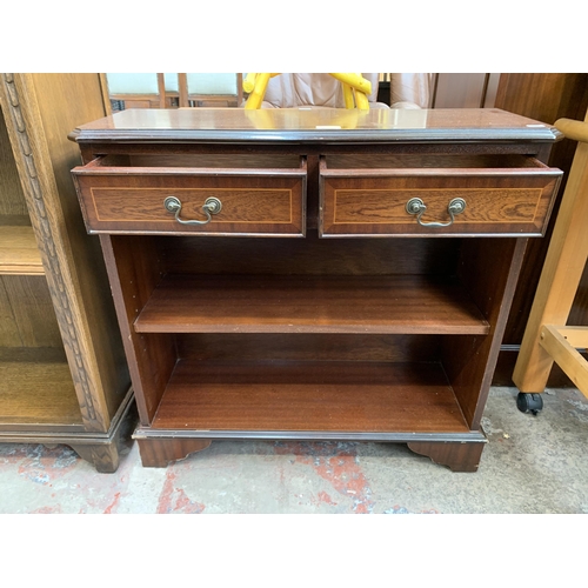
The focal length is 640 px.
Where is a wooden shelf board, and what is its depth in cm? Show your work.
Pixel: (307, 307)
Edge pixels: (145, 307), (476, 307)
Apparent size = 476 − 145 = 331 px
Actual size ≈ 75.5 cm
Distance from the camera = focal length × actual size ÷ apparent size = 640 × 75.5 ÷ 331 = 146.0 cm
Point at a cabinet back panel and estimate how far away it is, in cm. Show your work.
Pixel: (311, 255)
Edge pixels: (162, 255), (456, 255)
Apparent size = 456 − 162 = 294 px
Actual size ≈ 72.4 cm
Distance from the camera = focal length × actual size ÷ apparent size = 640 × 72.4 ÷ 294 = 157.6 cm
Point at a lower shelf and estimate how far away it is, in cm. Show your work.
Pixel: (309, 400)
Edge pixels: (161, 400), (455, 400)
Apparent size = 455 − 161 = 294 px
Actual size ≈ 73.2 cm
Distance from the camera = focal length × actual size ÷ apparent size = 640 × 73.2 ÷ 294 = 159.3 cm
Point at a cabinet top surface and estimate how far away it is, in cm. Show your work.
Pixel: (313, 126)
Edge pixels: (69, 137), (549, 126)
Apparent size = √((549 − 69)² + (137 − 126)²) = 480 px
Actual size ≈ 93.9 cm
Distance from the camera = focal length × actual size ÷ apparent size = 640 × 93.9 ÷ 480 = 125.2 cm
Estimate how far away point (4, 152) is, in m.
1.479
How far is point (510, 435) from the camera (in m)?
1.631
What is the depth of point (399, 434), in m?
1.496
